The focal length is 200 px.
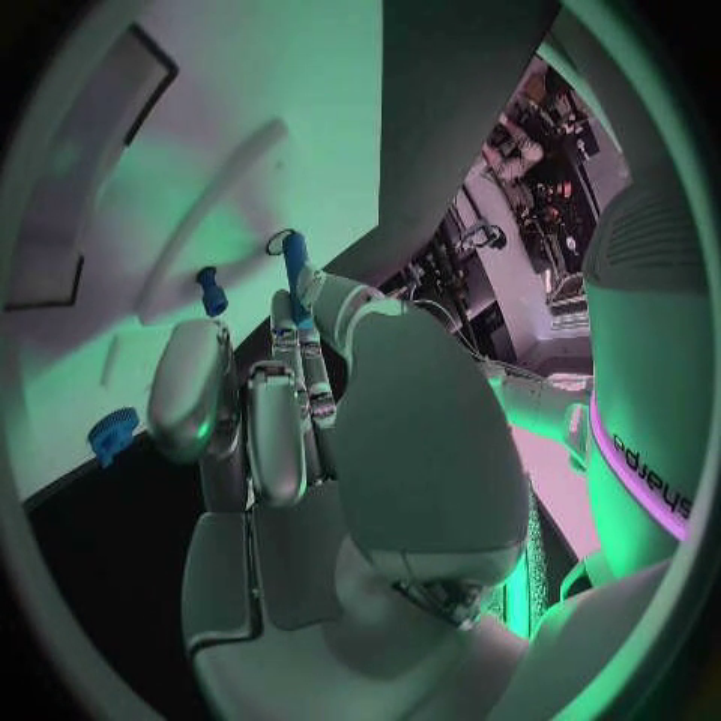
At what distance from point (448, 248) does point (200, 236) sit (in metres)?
0.609

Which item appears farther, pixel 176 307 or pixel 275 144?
pixel 176 307

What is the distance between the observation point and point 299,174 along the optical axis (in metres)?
0.089

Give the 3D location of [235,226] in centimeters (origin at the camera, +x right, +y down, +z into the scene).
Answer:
(-6.1, -5.5, 8.4)

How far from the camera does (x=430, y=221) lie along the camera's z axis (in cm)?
33.1

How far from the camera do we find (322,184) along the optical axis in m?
0.106

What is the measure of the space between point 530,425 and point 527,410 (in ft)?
0.095

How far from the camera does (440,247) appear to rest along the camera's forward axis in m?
0.508

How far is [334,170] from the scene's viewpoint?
0.103 m

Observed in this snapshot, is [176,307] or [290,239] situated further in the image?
[290,239]

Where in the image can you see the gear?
(108, 436)

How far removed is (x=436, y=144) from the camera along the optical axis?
0.131m

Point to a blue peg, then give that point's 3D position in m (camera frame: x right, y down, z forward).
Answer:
[211,289], at (-0.078, -0.031, 0.091)

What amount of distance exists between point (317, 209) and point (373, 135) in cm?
5.5

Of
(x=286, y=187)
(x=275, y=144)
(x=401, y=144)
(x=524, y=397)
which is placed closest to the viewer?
(x=275, y=144)

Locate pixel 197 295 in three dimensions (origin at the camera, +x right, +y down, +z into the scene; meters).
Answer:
(-0.099, -0.032, 0.101)

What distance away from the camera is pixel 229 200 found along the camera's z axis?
0.069 meters

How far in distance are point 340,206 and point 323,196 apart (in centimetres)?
2.7

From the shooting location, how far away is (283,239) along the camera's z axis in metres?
0.124
